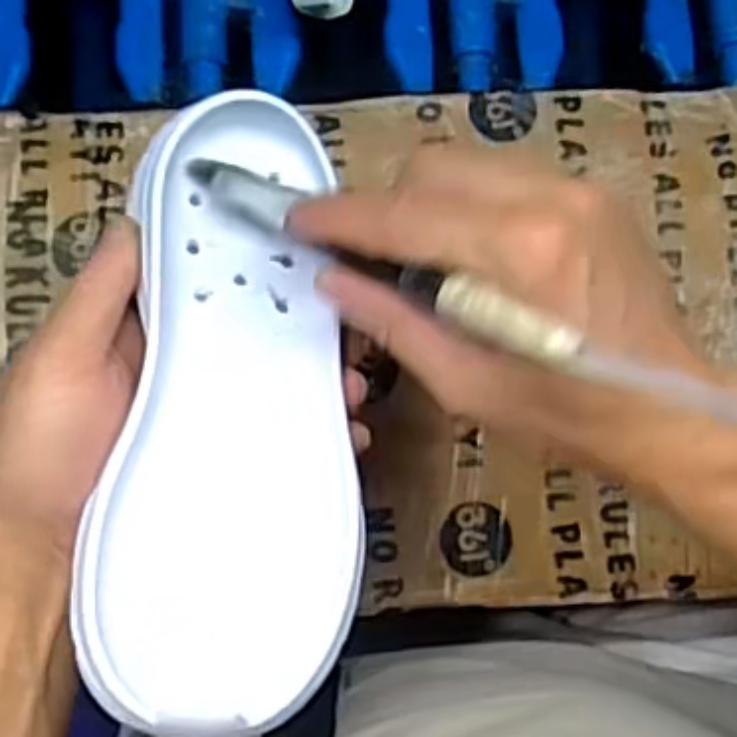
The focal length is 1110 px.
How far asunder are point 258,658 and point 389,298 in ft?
0.392

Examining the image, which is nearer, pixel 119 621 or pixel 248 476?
pixel 119 621

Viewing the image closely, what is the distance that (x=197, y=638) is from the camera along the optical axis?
13.70 inches

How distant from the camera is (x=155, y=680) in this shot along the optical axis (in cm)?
33.4

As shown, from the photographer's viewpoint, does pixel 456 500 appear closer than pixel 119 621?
No

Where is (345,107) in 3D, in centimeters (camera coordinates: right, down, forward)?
(-1.0, -12.6, 54.3)

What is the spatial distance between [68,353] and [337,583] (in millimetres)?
118

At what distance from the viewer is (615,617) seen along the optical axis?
2.039ft

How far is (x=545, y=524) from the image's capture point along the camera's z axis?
50.9 centimetres

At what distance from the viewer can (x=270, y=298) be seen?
1.356 ft

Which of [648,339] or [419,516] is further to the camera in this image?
[419,516]

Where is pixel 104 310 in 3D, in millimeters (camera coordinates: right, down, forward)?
(-90, -20, 388)

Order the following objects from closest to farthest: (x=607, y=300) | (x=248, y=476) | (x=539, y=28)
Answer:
(x=607, y=300) < (x=248, y=476) < (x=539, y=28)

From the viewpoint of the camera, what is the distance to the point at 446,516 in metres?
0.509

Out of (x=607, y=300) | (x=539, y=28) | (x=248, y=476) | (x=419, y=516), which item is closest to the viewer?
(x=607, y=300)

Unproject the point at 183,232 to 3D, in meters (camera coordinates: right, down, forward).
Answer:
(-0.067, -0.050, 0.414)

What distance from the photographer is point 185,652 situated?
13.54 inches

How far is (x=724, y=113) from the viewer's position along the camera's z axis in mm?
544

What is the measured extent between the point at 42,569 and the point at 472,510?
0.204m

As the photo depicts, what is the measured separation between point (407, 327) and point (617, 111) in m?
0.247

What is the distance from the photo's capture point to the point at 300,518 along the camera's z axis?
0.380 m

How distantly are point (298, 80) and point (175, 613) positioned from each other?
0.328m

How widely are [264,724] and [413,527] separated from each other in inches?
7.37
